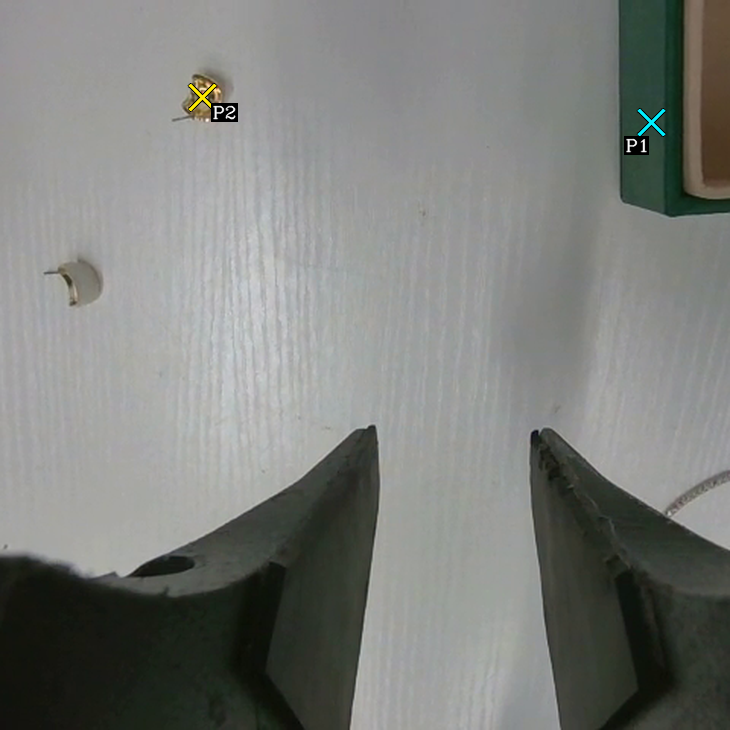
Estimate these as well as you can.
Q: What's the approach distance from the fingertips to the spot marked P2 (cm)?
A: 10.1
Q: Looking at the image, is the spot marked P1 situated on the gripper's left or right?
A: right
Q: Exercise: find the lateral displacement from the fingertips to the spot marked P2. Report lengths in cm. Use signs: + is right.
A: -7.4
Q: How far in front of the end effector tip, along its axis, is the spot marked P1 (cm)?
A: 5.4
